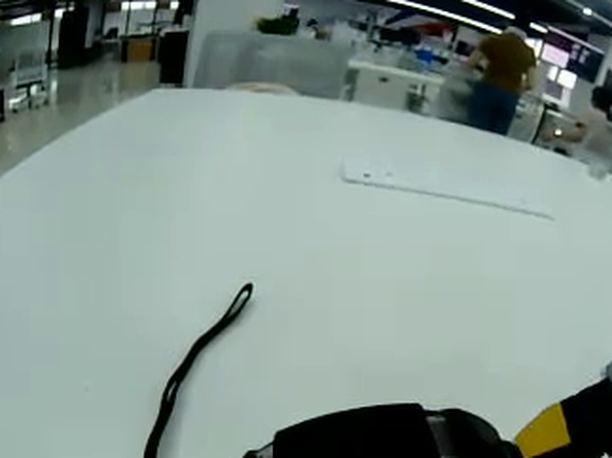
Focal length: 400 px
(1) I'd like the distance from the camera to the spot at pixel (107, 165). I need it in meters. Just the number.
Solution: 0.441
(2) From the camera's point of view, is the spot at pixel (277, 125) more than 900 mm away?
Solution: no
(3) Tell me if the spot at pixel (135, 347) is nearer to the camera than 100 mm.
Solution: no
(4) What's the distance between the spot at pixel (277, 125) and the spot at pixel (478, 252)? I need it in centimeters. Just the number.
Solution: 42.5
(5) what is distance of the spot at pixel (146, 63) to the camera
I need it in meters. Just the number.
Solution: 5.110
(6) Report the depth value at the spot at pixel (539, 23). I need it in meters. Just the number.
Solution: 5.242
